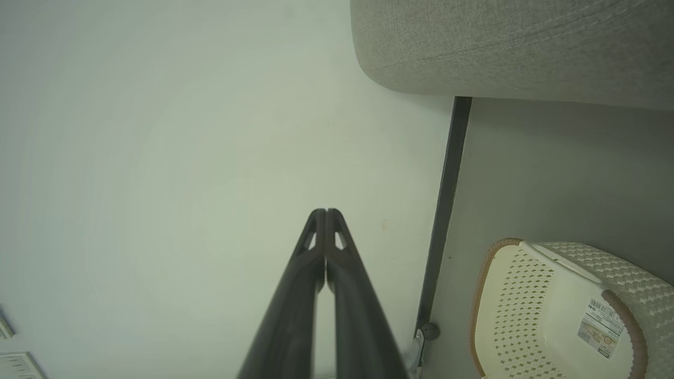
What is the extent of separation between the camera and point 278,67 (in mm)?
528

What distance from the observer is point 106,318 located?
0.66 meters

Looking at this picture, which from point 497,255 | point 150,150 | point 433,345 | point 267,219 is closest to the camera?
point 497,255

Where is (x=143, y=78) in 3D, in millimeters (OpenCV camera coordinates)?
(-367, -242, 470)

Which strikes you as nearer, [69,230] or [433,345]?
[69,230]

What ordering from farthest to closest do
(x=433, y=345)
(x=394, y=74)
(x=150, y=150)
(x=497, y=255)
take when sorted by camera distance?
(x=433, y=345) → (x=150, y=150) → (x=497, y=255) → (x=394, y=74)

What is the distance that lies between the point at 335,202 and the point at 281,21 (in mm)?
414

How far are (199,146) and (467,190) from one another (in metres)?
0.68

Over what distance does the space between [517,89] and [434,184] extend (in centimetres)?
53.7

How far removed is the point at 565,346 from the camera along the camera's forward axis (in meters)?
0.46

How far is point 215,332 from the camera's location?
77.4 cm

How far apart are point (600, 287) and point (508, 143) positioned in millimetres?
376

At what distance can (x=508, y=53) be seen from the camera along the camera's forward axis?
17.2 centimetres

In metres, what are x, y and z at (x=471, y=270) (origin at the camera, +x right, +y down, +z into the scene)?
(0.370, 0.175, 0.717)

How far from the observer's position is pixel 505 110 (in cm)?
55.8

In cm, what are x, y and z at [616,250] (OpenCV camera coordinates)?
(42.7, 6.6, 37.7)

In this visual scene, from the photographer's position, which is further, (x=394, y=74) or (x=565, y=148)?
(x=565, y=148)

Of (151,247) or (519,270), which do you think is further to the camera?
(151,247)

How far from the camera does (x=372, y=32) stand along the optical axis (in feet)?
1.15

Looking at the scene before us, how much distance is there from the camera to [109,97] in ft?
1.53

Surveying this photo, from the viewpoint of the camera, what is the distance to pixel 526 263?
1.506ft

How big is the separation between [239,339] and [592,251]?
0.90 metres

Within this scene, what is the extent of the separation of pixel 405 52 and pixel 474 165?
0.47 m
